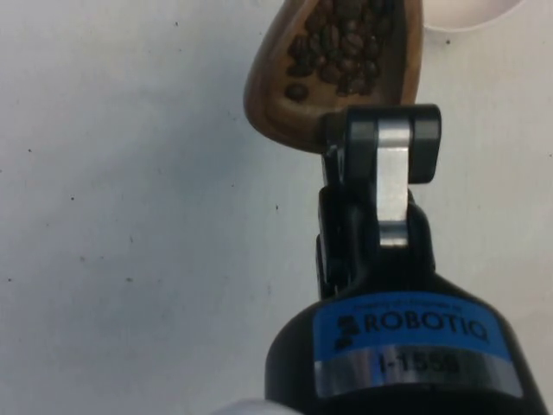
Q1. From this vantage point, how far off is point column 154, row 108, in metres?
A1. ~0.404 m

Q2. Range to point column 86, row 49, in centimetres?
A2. ~38.1 cm

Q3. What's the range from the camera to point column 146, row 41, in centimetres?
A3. ~38.1 cm

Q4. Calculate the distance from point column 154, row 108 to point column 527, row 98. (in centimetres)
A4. ~29.3 cm

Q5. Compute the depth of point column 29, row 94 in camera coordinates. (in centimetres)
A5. ~39.4 cm

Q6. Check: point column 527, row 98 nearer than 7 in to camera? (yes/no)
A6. No

